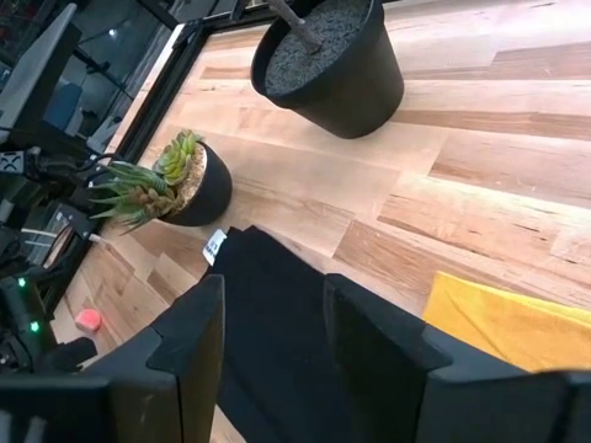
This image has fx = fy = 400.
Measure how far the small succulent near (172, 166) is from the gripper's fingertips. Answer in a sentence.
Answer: The straight-line distance between the gripper tips and the small succulent near (172, 166) is 359 millimeters.
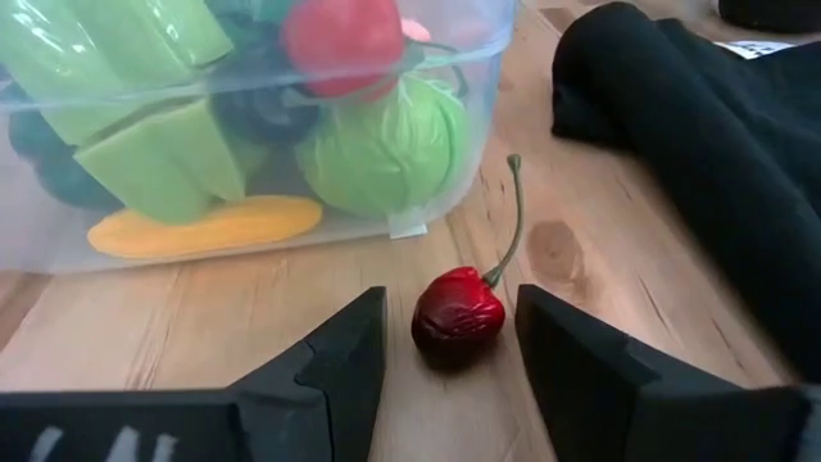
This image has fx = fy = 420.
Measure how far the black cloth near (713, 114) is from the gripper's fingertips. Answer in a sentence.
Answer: The straight-line distance between the gripper tips and the black cloth near (713, 114) is 107 millimeters.
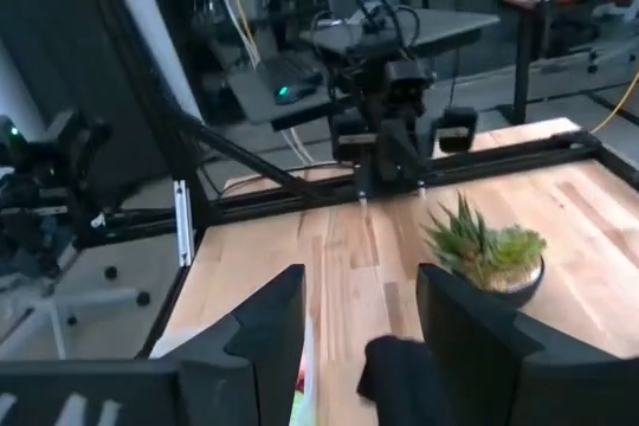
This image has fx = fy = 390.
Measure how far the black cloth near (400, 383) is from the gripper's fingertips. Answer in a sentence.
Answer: The straight-line distance between the gripper tips and the black cloth near (400, 383) is 318 millimeters.
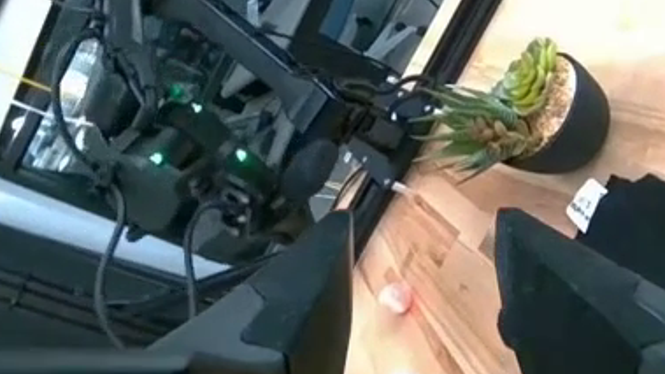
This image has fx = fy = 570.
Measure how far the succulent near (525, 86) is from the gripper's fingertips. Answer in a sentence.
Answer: The straight-line distance between the gripper tips and the succulent near (525, 86) is 370 millimeters.
